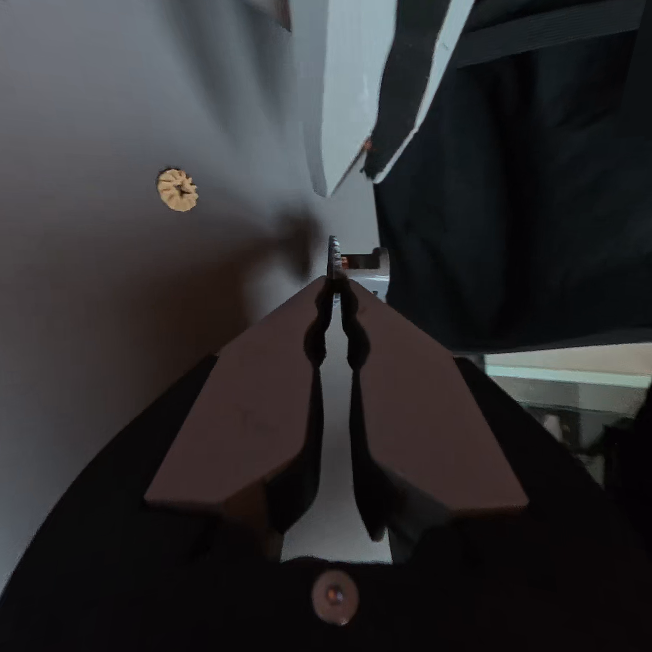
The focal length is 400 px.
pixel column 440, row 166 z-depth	9.7 inches
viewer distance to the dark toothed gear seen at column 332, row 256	6.0 inches
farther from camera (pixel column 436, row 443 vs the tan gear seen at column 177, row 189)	the tan gear seen at column 177, row 189
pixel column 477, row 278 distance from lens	10.9 inches
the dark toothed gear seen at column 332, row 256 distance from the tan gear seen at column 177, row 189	2.3 inches
